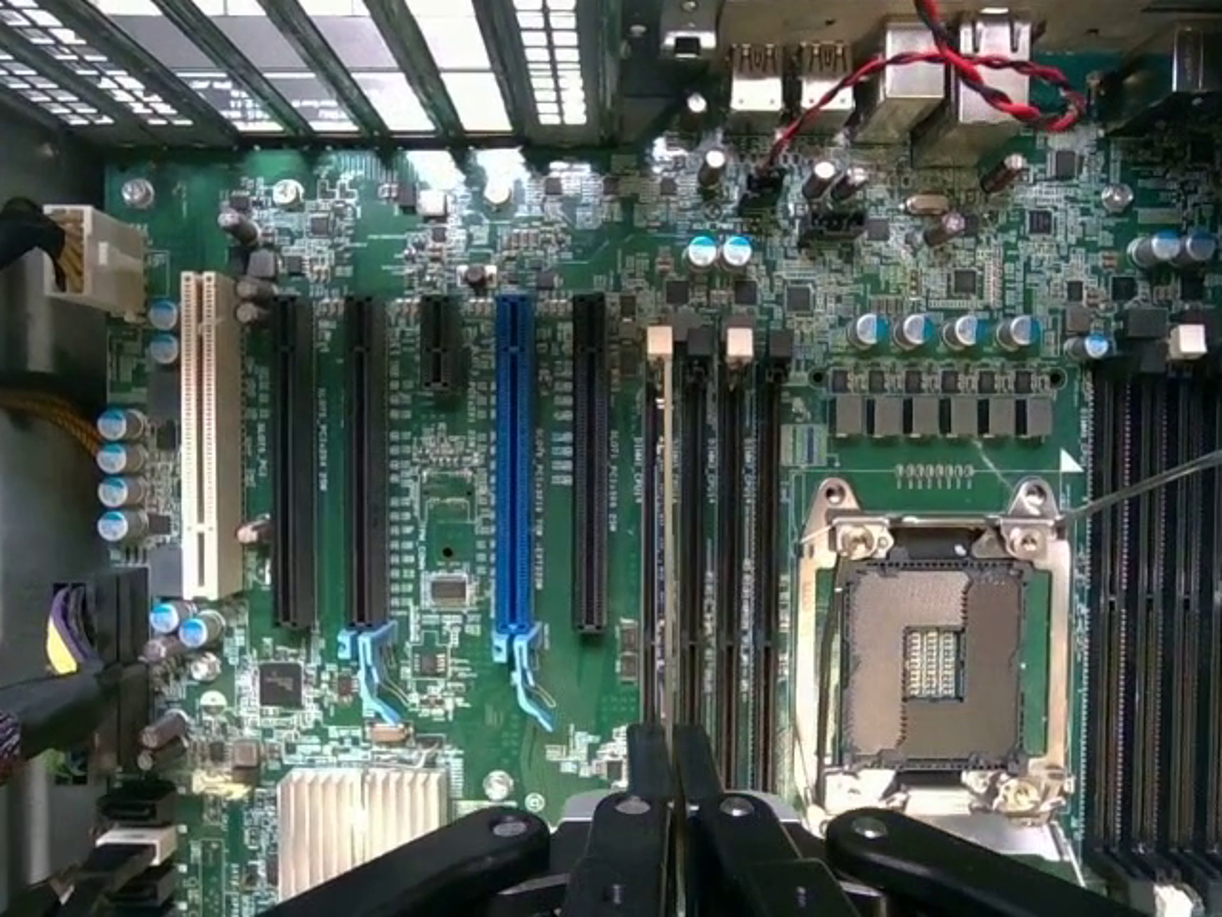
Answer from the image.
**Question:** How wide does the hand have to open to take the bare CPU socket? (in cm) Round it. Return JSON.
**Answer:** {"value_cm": 5}

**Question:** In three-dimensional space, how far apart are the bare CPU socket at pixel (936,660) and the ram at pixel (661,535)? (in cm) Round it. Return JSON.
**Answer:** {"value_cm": 8}

